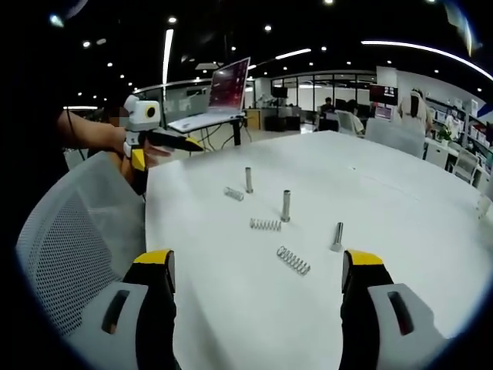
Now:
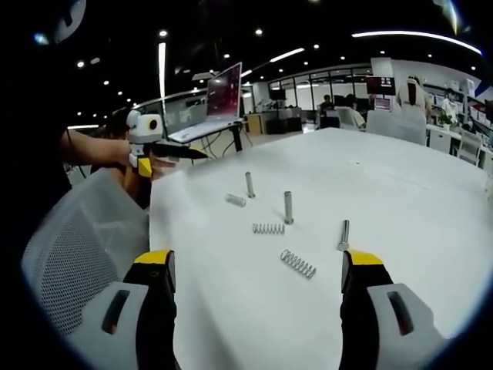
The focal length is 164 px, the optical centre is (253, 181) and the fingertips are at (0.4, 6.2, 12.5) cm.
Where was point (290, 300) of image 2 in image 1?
[285, 295]
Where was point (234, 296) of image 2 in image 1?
[229, 289]
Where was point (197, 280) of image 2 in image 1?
[190, 272]
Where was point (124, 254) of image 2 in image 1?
[118, 240]
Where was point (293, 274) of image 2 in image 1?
[288, 270]
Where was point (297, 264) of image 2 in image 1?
[293, 261]
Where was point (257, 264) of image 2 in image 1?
[253, 258]
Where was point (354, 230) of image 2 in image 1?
[347, 232]
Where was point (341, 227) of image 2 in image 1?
[335, 229]
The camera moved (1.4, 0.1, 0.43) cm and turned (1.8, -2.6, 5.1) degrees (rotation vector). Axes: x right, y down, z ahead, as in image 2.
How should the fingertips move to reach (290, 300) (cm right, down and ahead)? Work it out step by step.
In image 1: (285, 295)
Lens distortion: noticeable, but triangulation still works here
Without the rotation = (285, 295) rotated by (-1.8, 2.6, -5.1) degrees = (304, 300)
Disparity in x = 304 - 290 = 14 px
Pixels from centre = 304 - 253 = 51 px
Depth = (focal length × move right - pixels from centre × move ahead) / disparity = (164 × 1.4 - 51 × 0.43) / 14 = (229.6 - 21.93) / 14 = 207.67 / 14 = 14.8 cm
Right of the camera ≈ 4.3 cm
Down from the camera ≈ 13.6 cm
From the fingertips = (right, down, depth) - fingertips = (4.3, 13.6, 14.8) - (0.4, 6.2, 12.5) = (3.9, 7.4, 2.3) cm
Would closing now pinch that exact spot? no
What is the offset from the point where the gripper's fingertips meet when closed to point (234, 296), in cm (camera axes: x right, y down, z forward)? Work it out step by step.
In image 1: (229, 289)
Lens distortion: too large to triangulate
Depth by eye ≈ 15.7 cm
Right of the camera ≈ -2.3 cm
Down from the camera ≈ 13.5 cm
From the fingertips = (right, down, depth) - fingertips = (-2.3, 13.5, 15.7) - (0.4, 6.2, 12.5) = (-2.7, 7.3, 3.2) cm
Would closing now pinch that exact spot? no
